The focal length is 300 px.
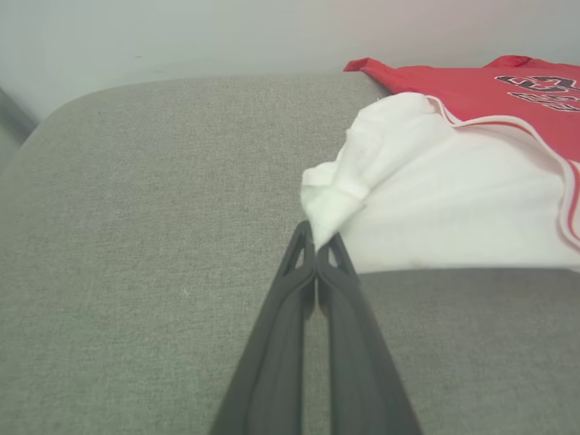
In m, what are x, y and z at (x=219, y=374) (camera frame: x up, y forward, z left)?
(-0.086, 0.168, 0.038)

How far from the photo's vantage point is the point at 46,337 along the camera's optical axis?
7.62 inches

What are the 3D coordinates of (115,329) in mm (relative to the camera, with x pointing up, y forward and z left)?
(-67, 189, 104)

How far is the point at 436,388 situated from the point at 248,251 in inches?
5.43

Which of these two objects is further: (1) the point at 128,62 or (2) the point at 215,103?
(1) the point at 128,62

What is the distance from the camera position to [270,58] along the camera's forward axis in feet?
1.656

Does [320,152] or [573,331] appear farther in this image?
[320,152]

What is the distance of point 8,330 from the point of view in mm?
202

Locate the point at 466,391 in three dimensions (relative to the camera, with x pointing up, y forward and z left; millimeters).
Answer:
(-94, 147, -94)

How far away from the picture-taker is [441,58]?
490 mm

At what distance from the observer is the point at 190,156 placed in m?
0.265

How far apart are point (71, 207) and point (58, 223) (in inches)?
0.61

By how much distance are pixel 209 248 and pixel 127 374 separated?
8.4cm

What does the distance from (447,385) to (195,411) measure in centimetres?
13.4

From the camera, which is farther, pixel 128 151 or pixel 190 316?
pixel 128 151

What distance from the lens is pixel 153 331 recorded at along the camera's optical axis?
185 mm

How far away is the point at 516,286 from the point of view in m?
0.171

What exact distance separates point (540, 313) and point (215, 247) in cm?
21.2

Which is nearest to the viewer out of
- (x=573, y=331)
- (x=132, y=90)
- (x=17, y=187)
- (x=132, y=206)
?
(x=573, y=331)

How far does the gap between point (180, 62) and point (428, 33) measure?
424 millimetres

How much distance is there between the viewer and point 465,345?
0.518 ft

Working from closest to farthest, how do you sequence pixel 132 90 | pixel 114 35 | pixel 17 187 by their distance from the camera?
pixel 17 187, pixel 132 90, pixel 114 35

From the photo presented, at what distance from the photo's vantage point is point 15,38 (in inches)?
19.08
